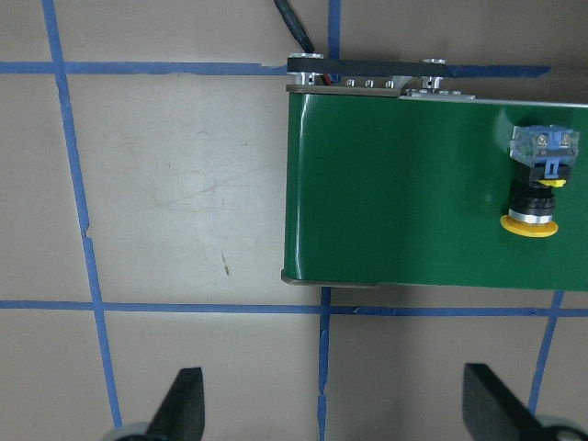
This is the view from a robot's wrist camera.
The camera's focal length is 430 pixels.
(1) Where in the image can you see the yellow-capped button? (Use absent if it's out of view.)
Solution: (537, 179)
(2) Work out how far the surface at (96, 406) is from the camera's viewpoint. A rough figure will do. Spell it out.
Solution: fifty centimetres
(3) At what distance from the camera does the surface at (33, 196) appear? A rough figure will do. Spell it out.
Solution: forty-one centimetres
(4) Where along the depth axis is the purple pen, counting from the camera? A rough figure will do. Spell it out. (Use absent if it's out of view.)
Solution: absent
